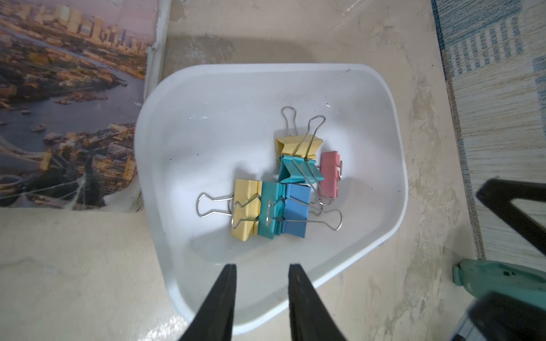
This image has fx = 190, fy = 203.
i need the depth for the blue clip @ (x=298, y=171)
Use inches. around 7.8 inches
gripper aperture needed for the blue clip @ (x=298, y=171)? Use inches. around 1.0 inches
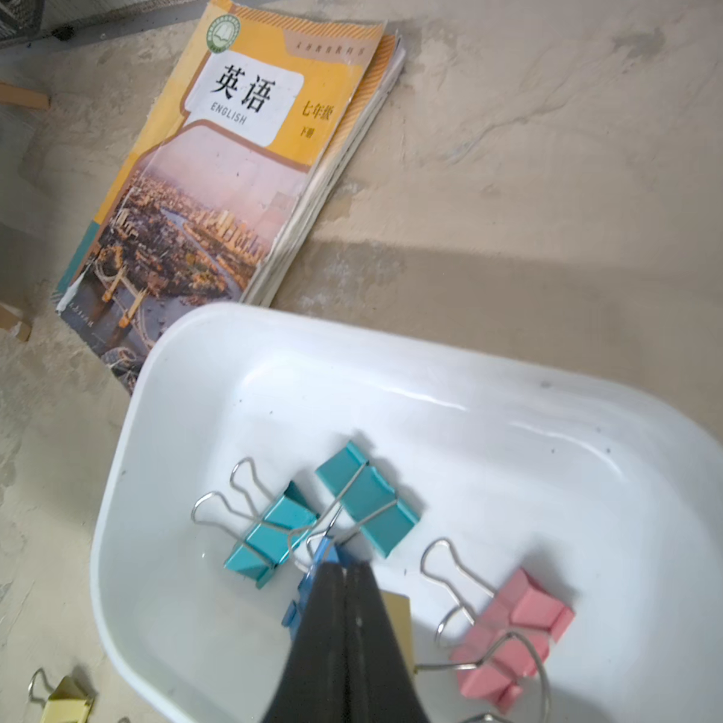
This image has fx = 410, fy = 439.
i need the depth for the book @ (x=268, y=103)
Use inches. around 10.8 inches
